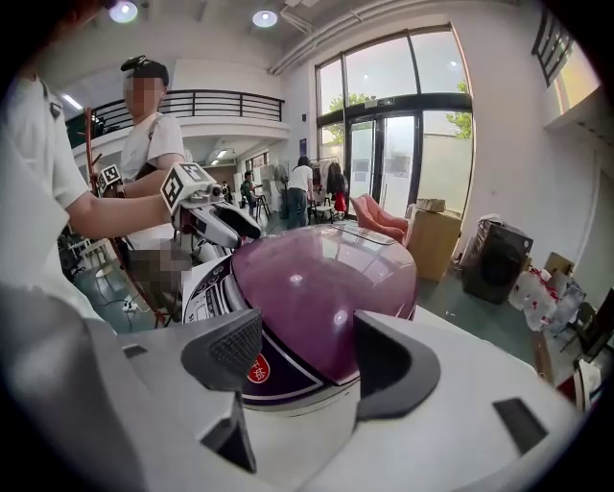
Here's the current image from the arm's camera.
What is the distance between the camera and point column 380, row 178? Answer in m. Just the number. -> 2.79
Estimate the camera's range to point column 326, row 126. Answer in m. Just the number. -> 3.28
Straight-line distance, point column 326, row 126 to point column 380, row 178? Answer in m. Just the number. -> 2.07
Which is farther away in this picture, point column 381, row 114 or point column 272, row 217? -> point column 272, row 217
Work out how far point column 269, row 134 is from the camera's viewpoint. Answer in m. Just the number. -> 3.66
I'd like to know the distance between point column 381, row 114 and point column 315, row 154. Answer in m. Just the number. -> 2.00
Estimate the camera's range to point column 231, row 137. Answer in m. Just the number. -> 3.39
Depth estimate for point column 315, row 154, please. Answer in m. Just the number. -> 3.74
